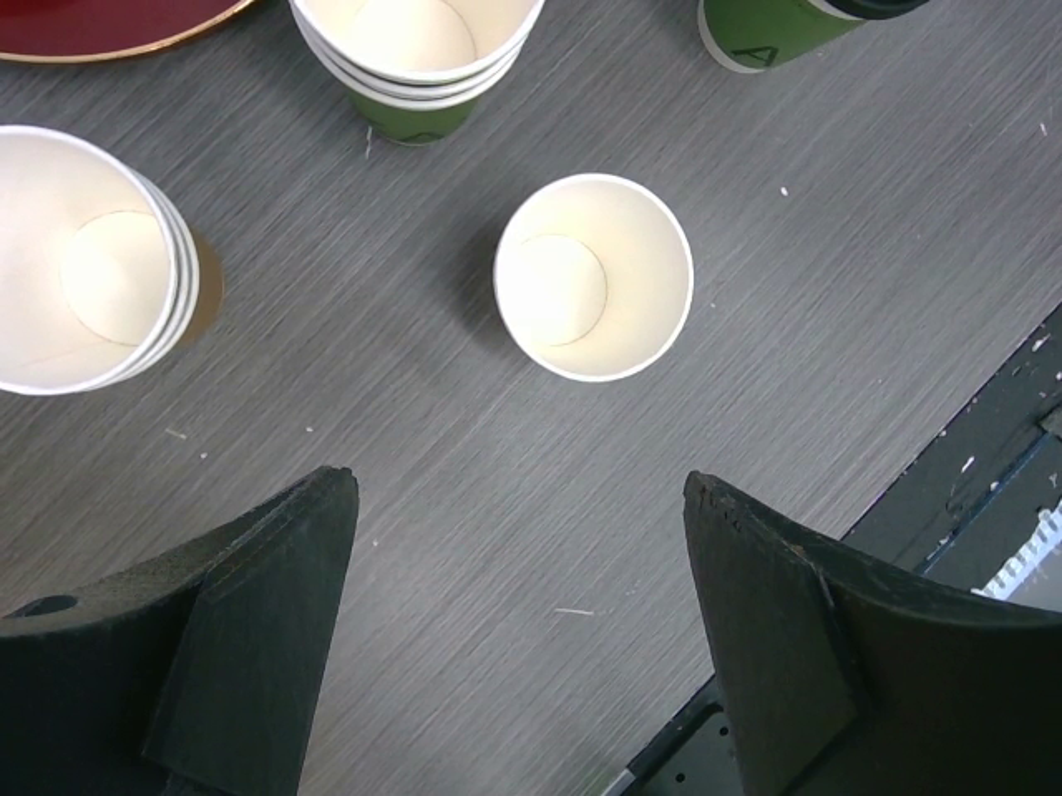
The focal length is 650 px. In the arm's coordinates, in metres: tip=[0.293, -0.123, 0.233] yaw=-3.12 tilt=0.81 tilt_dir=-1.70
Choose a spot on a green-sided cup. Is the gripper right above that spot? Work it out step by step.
Green-sided cup: pixel (750, 33)
Spot straight below the gripper: (459, 403)
Offset right in the picture ≈ 0.147 m
Offset up in the picture ≈ 0.192 m
Picture right, in the arm's axes = (cos(yaw), sin(yaw)) = (cos(-3.12), sin(-3.12)) = (-1.000, -0.022)
Picture up, in the arm's axes = (-sin(yaw), cos(yaw)) = (0.022, -1.000)
Move = offset right × picture right + offset up × picture up = 0.147 × (-1.000, -0.022) + 0.192 × (0.022, -1.000) = (-0.143, -0.195) m
New position = tip + move = (0.293, -0.123) + (-0.143, -0.195) = (0.150, -0.318) m
Length of the move = √((-0.143)² + (-0.195)²) = 0.242 m
Lined up (within 0.02 m)? 0.242 ≥ 0.02, so no
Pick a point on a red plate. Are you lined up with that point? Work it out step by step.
Red plate: pixel (53, 32)
Spot straight below the gripper: (459, 403)
Offset right in the picture ≈ -0.187 m
Offset up in the picture ≈ 0.176 m
Picture right, in the arm's axes = (cos(yaw), sin(yaw)) = (cos(-3.12), sin(-3.12)) = (-1.000, -0.022)
Picture up, in the arm's axes = (-sin(yaw), cos(yaw)) = (0.022, -1.000)
Move = offset right × picture right + offset up × picture up = -0.187 × (-1.000, -0.022) + 0.176 × (0.022, -1.000) = (0.191, -0.172) m
New position = tip + move = (0.293, -0.123) + (0.191, -0.172) = (0.484, -0.295) m
Length of the move = √(0.191² + (-0.172)²) = 0.257 m
Lined up (within 0.02 m)? 0.257 ≥ 0.02, so no
